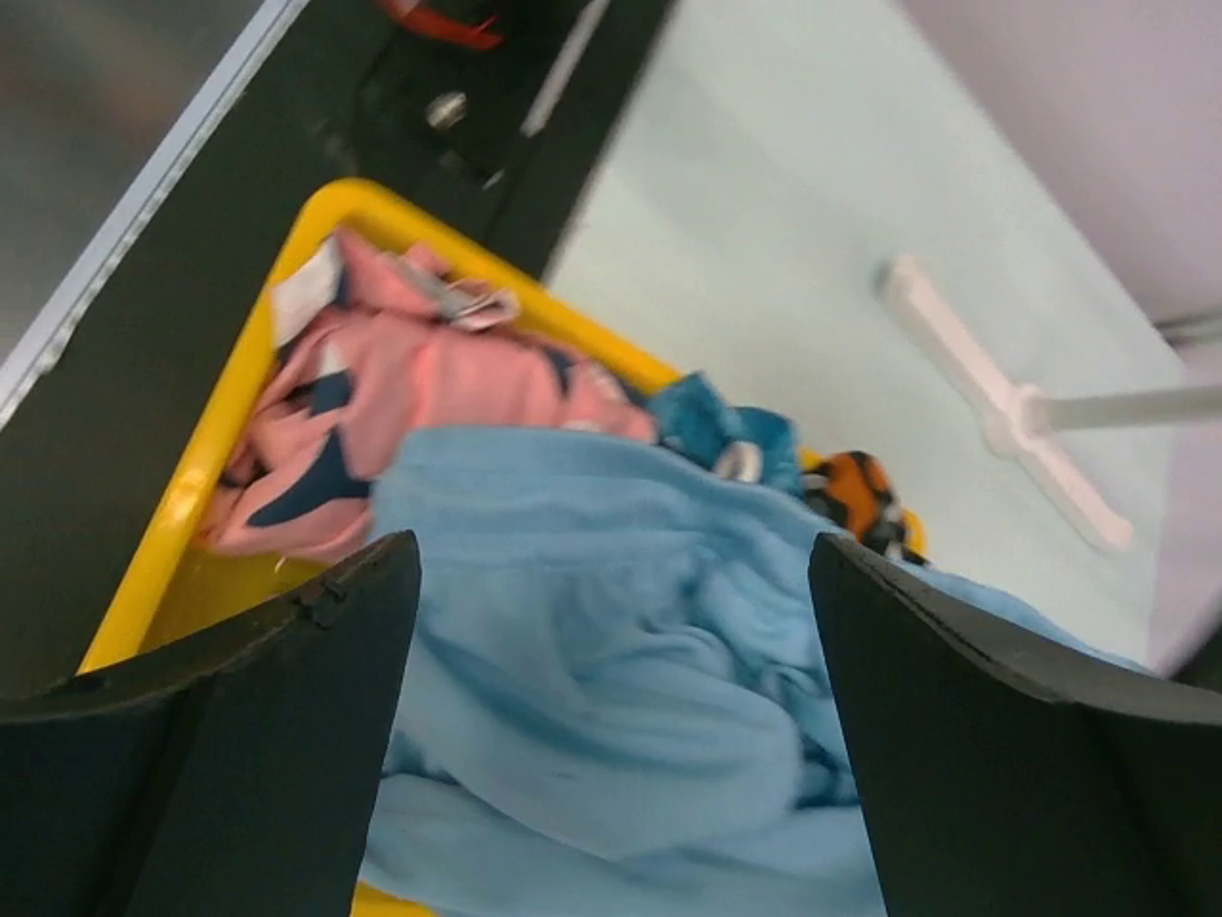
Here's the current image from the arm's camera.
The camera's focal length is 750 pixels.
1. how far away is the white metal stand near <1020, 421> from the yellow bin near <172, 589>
577 millimeters
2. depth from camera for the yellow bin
253 millimeters
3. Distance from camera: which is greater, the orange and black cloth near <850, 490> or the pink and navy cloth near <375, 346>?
The orange and black cloth
